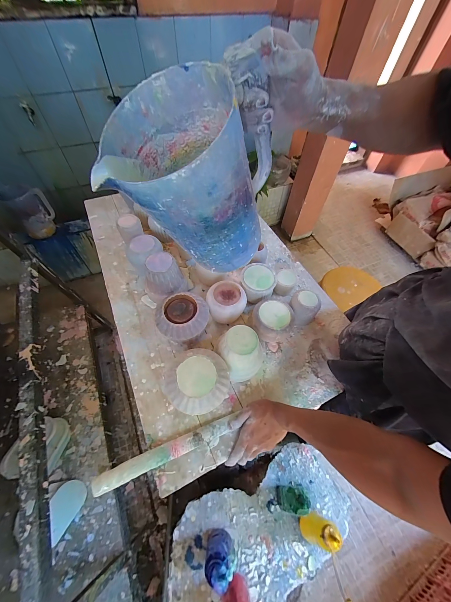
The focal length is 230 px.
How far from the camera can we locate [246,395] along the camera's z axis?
53.6cm

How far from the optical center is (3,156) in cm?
130.6

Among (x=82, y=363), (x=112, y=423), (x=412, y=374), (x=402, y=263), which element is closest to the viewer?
(x=412, y=374)

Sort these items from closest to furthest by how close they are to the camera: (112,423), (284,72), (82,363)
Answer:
(284,72) → (82,363) → (112,423)

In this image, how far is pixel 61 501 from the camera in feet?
2.38

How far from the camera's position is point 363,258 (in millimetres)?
1727

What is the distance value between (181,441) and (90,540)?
57.9cm

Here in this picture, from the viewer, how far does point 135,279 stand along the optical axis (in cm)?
70.1

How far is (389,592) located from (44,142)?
2641mm

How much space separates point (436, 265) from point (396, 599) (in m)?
1.68

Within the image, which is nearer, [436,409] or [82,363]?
[436,409]

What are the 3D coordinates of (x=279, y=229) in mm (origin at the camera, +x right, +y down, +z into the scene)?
(439, -578, 1868)

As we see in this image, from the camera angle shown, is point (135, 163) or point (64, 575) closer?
point (135, 163)

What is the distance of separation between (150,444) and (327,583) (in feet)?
3.28

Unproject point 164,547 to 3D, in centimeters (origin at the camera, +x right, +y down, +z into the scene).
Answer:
(-23.6, 95.3, 89.0)

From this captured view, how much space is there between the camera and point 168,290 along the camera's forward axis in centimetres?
61.6

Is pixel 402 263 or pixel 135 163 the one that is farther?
pixel 402 263

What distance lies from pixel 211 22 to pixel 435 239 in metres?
1.86

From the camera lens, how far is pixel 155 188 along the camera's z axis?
0.22m

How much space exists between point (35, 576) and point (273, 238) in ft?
3.24

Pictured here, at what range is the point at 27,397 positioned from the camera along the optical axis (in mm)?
595

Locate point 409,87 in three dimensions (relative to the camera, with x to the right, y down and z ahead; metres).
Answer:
(0.237, -0.276, 0.297)

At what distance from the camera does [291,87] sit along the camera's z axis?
9.77 inches
